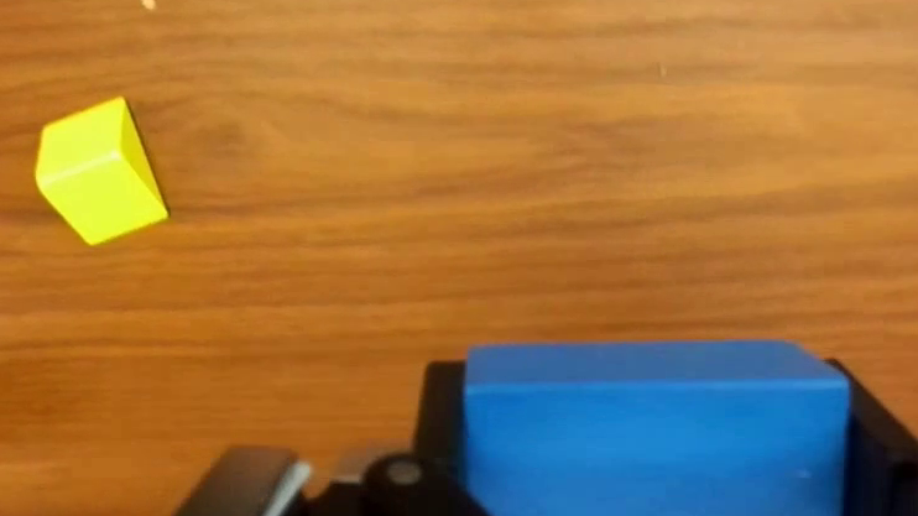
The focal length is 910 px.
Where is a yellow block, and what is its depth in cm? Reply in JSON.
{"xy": [94, 171], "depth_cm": 28.6}
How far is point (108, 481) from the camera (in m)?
0.318
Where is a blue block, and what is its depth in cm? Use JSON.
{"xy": [650, 447], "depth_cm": 14.5}
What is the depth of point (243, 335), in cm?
30.9
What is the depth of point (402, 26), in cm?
29.6
